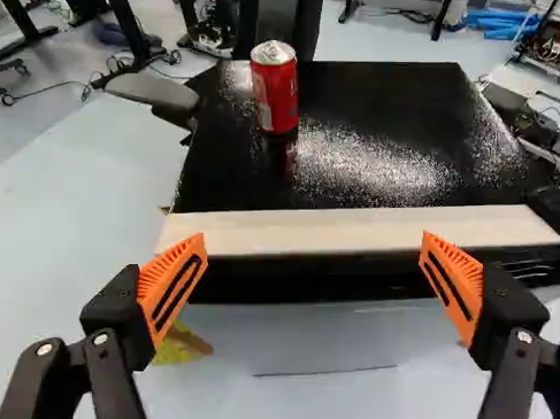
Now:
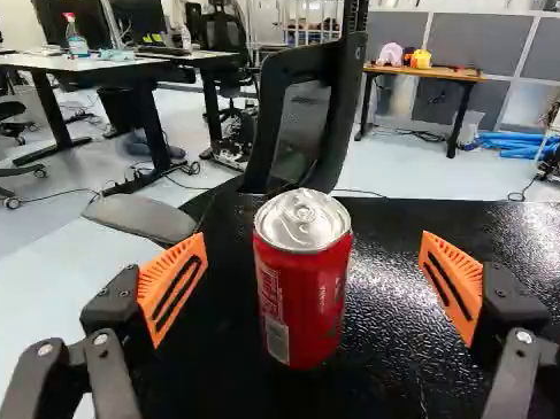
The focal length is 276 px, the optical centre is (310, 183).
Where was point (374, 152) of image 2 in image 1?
[358, 35]
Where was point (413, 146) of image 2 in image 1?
[399, 28]
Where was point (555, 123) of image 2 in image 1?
[539, 0]
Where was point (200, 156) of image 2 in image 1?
[178, 44]
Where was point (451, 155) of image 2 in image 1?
[435, 37]
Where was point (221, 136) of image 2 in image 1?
[196, 19]
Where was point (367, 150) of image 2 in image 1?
[351, 34]
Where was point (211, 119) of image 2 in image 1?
[182, 0]
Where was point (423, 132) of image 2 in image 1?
[411, 11]
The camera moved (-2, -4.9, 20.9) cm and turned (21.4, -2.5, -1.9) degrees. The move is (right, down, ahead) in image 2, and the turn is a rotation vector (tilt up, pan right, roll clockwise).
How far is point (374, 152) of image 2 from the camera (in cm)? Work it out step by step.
Match in image 1: (358, 35)
Lens distortion: small
With the camera's turn undone = (358, 35) rotated by (-21.4, 2.5, 1.9) degrees = (367, 151)
Parallax in x = 367 − 374 = -7 px, too small to triangulate
Depth ≈ 263.8 cm
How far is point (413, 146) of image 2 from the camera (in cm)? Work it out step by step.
Match in image 1: (399, 28)
Lens distortion: small
With the camera's turn undone = (399, 28) rotated by (-21.4, 2.5, 1.9) degrees = (404, 146)
Parallax in x = 404 − 413 = -9 px, too small to triangulate
Depth ≈ 280.0 cm
